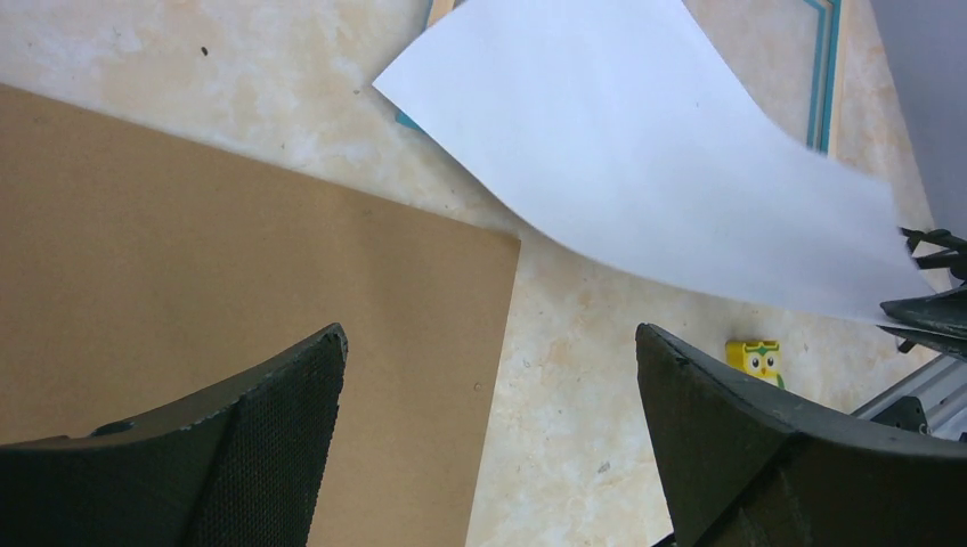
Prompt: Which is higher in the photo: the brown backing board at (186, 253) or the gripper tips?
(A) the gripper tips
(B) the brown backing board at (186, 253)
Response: (B)

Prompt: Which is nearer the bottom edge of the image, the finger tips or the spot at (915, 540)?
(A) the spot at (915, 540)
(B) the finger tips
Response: (A)

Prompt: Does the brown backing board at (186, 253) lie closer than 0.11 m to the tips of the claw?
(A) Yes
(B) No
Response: (B)

